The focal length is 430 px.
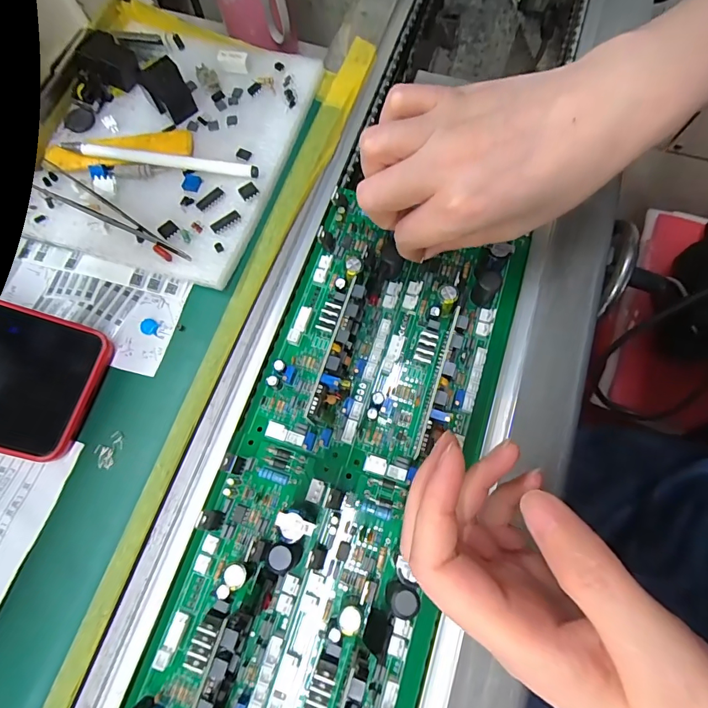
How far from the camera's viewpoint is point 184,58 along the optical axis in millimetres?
316

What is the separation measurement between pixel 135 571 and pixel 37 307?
0.17 metres

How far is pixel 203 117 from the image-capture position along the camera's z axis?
0.963 feet

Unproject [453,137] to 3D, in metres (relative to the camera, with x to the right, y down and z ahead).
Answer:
(0.044, -0.095, 0.188)

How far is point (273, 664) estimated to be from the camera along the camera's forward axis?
0.21 m

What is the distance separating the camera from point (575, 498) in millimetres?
338

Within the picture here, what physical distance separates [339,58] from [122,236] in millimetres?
206

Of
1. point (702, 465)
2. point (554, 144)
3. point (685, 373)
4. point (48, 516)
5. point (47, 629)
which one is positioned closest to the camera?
point (554, 144)

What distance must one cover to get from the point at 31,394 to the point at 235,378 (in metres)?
0.11

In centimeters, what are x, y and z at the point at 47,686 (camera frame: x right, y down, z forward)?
(-14.1, 15.3, 19.6)

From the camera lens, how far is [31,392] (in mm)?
238

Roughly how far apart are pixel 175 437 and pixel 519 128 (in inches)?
8.79

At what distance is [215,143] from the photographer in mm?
289

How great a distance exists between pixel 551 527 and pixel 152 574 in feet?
0.64

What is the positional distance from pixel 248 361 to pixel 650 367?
49.8 centimetres

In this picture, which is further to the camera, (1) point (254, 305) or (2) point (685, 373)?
(2) point (685, 373)

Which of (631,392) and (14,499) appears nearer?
(14,499)

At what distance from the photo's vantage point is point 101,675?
0.20 meters

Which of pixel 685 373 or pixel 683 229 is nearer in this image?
pixel 685 373

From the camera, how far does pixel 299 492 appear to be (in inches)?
9.41

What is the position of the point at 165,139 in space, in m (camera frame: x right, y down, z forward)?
(-0.125, -0.143, 0.284)

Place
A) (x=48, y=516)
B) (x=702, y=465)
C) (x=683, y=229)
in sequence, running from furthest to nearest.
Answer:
(x=683, y=229), (x=702, y=465), (x=48, y=516)

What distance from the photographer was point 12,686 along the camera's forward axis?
0.648ft
